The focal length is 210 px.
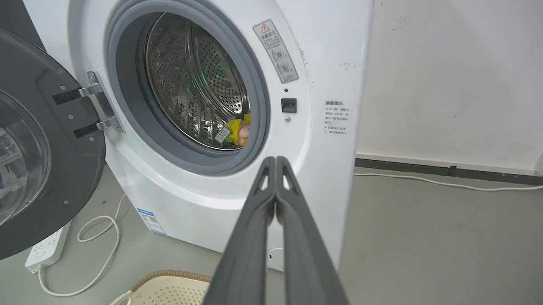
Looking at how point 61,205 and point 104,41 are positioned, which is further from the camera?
point 61,205

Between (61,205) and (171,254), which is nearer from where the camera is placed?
(61,205)

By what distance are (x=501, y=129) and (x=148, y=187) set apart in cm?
109.4

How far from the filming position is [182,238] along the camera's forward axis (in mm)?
646

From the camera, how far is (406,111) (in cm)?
72.7

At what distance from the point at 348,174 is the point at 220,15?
0.936 ft

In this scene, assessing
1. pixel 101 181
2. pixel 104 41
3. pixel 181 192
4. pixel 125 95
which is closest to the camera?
pixel 104 41

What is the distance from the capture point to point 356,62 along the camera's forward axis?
23.0cm

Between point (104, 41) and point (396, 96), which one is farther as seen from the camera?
point (396, 96)

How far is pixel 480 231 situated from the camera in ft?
1.940

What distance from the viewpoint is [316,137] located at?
297mm

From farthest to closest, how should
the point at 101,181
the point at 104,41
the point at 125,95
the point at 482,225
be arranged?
the point at 101,181, the point at 482,225, the point at 125,95, the point at 104,41

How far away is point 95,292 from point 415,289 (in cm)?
87.2

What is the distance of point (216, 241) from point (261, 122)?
0.406 m

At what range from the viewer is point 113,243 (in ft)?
2.326

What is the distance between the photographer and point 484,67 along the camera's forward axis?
584mm

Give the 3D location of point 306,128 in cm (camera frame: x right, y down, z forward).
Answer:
(5.4, -3.3, 31.0)

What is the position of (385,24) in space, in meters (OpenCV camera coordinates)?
(0.352, -0.384, 0.623)

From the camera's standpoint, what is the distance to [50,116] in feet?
1.232

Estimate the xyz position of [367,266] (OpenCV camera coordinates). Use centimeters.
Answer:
(26.5, 31.9, 56.0)

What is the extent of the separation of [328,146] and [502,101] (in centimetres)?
72.7

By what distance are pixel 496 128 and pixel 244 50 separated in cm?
86.7

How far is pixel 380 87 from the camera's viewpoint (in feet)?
2.360
